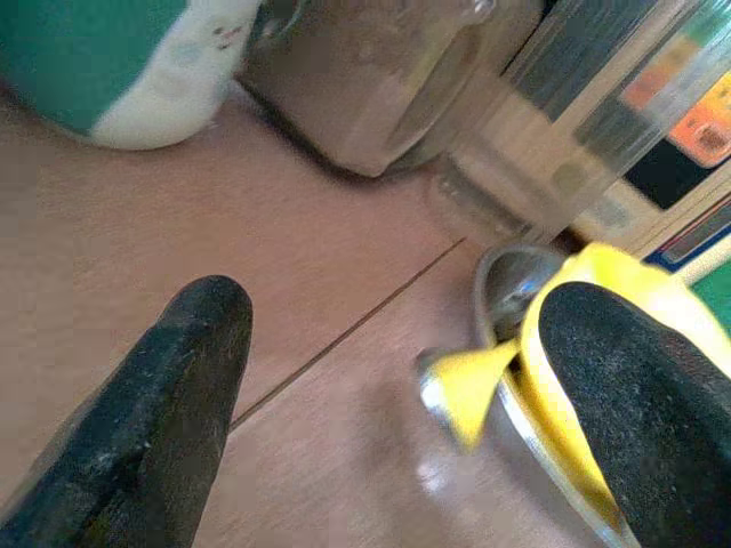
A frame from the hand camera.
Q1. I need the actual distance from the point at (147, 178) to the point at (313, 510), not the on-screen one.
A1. around 13.0 cm

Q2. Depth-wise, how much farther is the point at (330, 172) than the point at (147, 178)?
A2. around 6.9 cm

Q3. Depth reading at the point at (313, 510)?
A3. around 12.5 cm

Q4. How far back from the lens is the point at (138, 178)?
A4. around 17.0 cm

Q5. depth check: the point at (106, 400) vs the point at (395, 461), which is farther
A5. the point at (395, 461)

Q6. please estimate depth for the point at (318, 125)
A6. around 22.6 cm

